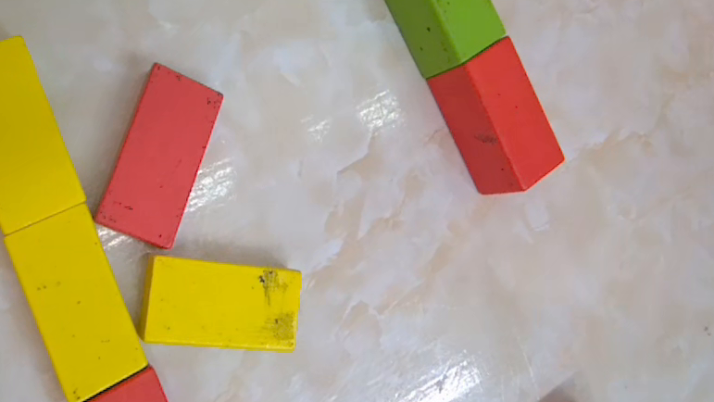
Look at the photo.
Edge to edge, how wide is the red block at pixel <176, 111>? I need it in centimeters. Roughly 2.9 cm
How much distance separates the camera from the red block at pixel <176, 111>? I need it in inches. Roughly 9.3 in
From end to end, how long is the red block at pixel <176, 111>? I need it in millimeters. Roughly 60 mm
